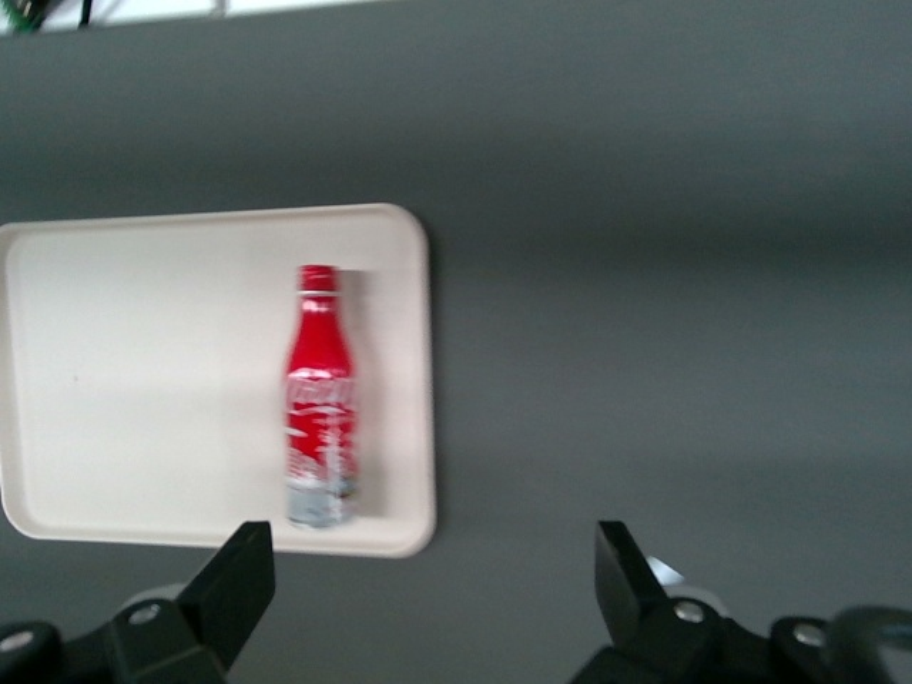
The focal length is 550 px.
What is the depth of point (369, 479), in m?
0.435
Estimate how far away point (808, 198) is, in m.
0.383
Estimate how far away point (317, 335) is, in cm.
40.3
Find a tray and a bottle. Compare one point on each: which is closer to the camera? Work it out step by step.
Tray: at (147, 328), depth: about 45.8 cm
Bottle: at (321, 470), depth: about 40.3 cm
Comparison: 40.3 < 45.8
Closer: bottle
